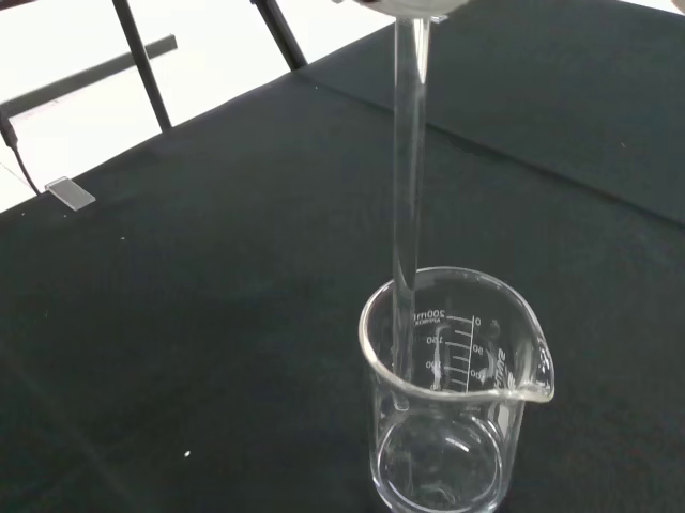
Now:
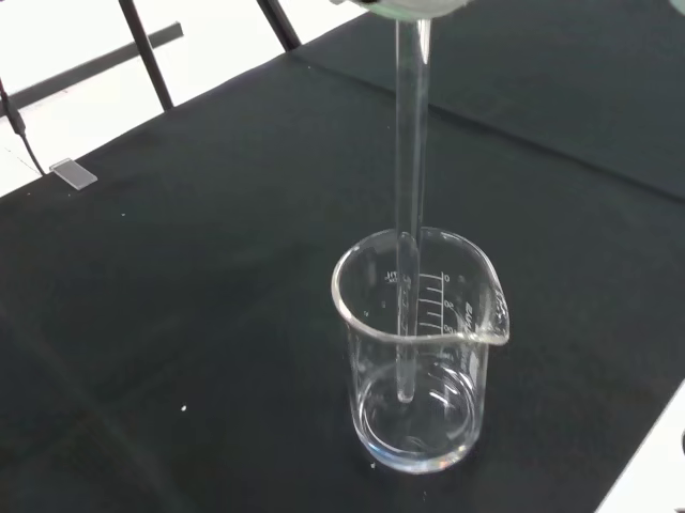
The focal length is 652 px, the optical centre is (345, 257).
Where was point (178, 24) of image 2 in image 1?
[172, 36]
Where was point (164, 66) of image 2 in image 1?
[157, 79]
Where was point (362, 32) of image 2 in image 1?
[369, 53]
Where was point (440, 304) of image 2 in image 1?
[468, 348]
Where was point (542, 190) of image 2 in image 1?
[561, 222]
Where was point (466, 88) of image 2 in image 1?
[477, 113]
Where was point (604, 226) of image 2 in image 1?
[627, 261]
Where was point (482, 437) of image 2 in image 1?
[509, 492]
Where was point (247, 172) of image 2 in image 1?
[253, 196]
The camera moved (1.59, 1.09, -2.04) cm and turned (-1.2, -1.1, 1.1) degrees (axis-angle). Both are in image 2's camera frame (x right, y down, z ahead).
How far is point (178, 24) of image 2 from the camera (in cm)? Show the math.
Same point in image 1: (172, 36)
Lens distortion: small
With the camera's turn undone = (172, 36) rotated by (1.2, 1.1, -1.1) degrees = (180, 25)
Disparity in x = 180 - 178 = 2 px, too small to triangulate
Depth by eye ≈ 256.4 cm
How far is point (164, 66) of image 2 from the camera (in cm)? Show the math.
Same point in image 1: (157, 79)
Lens distortion: small
With the camera's turn undone = (157, 79) rotated by (1.2, 1.1, -1.1) degrees = (166, 69)
Disparity in y = 69 - 66 = 3 px, too small to triangulate
Depth by eye ≈ 236.9 cm
